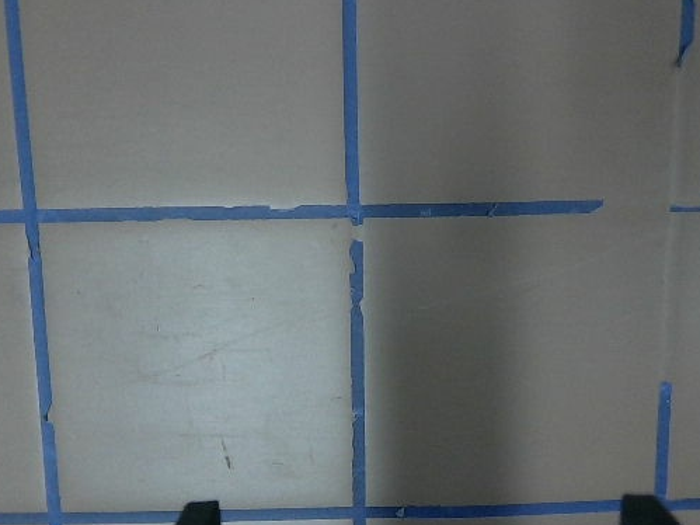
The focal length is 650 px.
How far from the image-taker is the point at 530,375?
0.503m

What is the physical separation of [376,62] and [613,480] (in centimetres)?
37.5

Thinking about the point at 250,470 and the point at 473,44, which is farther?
the point at 250,470

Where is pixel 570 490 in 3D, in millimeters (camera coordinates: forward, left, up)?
(514, -177, -183)

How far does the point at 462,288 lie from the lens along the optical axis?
0.495m

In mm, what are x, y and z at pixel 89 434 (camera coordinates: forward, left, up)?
(510, 204, -134)

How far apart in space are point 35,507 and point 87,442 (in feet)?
0.229

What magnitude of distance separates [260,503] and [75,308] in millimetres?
209

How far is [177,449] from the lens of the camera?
512mm

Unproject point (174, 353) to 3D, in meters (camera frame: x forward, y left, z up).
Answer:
(0.503, 0.135, -0.070)

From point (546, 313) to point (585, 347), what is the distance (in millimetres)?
41

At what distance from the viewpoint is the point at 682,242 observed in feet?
1.608

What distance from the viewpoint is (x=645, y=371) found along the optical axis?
19.76 inches

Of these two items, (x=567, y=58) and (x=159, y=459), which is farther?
(x=159, y=459)

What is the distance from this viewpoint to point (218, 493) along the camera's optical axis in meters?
0.516

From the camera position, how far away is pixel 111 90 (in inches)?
18.90

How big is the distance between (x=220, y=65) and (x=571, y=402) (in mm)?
369

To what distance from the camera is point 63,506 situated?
0.517 m

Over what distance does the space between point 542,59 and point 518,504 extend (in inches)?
13.58

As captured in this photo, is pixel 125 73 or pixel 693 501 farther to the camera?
pixel 693 501

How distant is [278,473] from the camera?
0.513 meters
